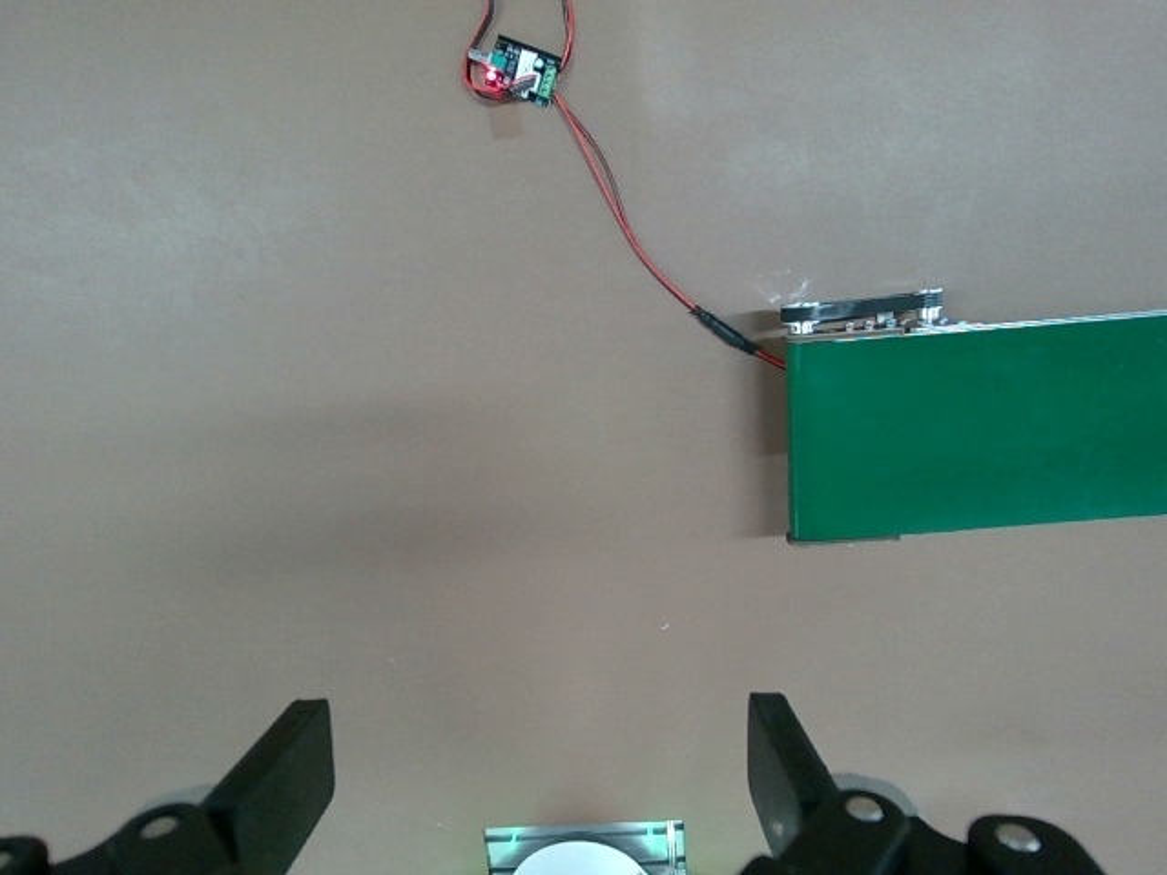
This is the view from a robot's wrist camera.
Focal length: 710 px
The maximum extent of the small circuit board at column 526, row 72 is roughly 0.049 meters.
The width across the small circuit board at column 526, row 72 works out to 0.033 meters.
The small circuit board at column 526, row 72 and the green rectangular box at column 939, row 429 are 0.392 meters apart.
